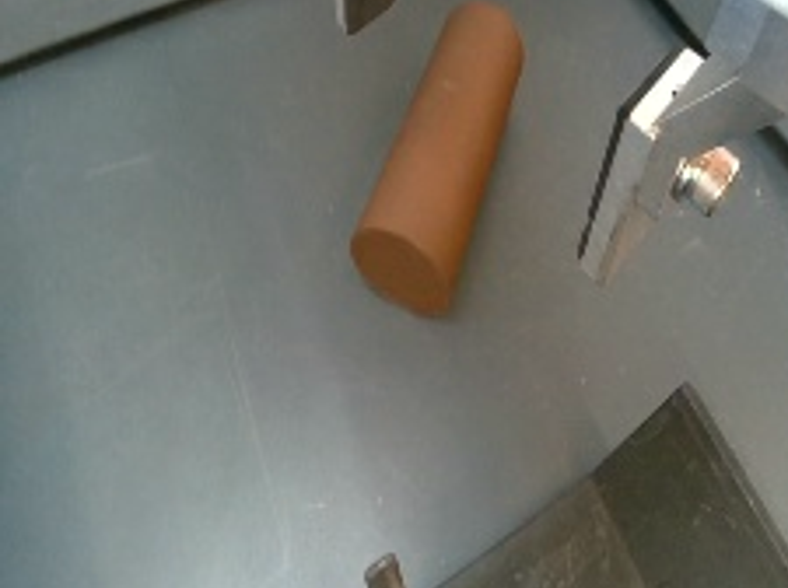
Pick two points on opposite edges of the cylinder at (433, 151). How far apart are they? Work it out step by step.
Actual size: about 3.7 cm
Edges: (397, 140), (488, 168)
Size in pixels = sqrt((488 - 397)^2 + (168 - 140)^2) = 95 px
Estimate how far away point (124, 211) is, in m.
0.240
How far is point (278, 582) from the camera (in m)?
0.177
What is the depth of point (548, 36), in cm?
29.4
